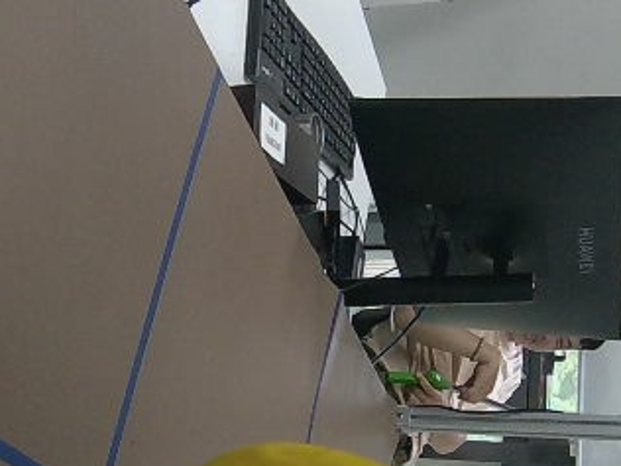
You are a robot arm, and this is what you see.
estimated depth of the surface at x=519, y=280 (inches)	47
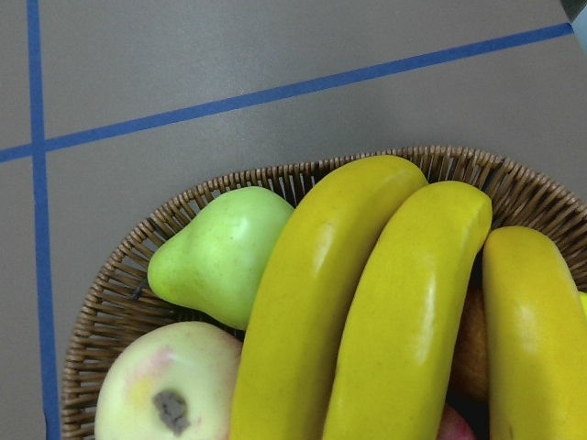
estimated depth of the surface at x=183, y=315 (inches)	10
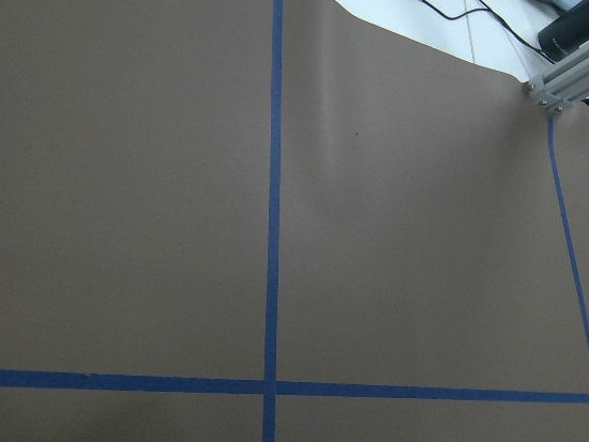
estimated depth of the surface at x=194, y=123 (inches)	17
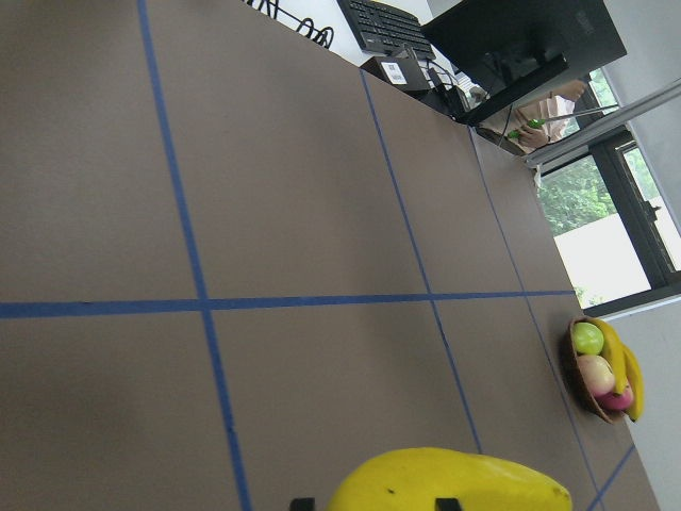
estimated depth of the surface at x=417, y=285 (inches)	28
